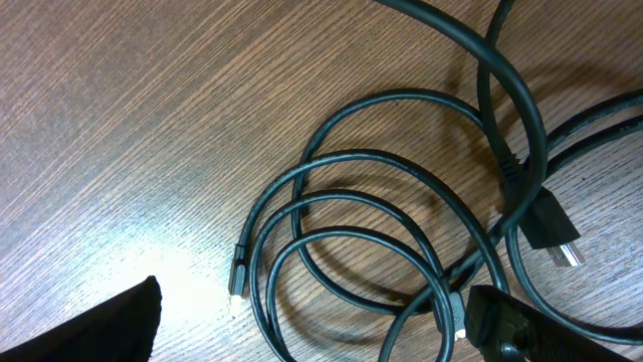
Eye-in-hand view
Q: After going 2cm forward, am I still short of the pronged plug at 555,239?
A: yes
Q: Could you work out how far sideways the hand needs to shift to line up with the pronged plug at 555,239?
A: 3.8in to the right
